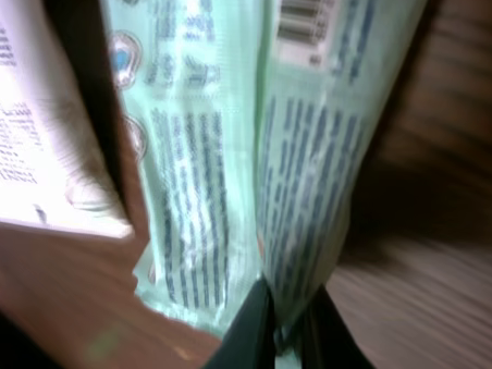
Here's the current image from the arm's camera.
[request] Quick one: fingertip distance to the printed barcode located at x=303, y=9? Measure in cm. Just the number.
[reply] 7.3
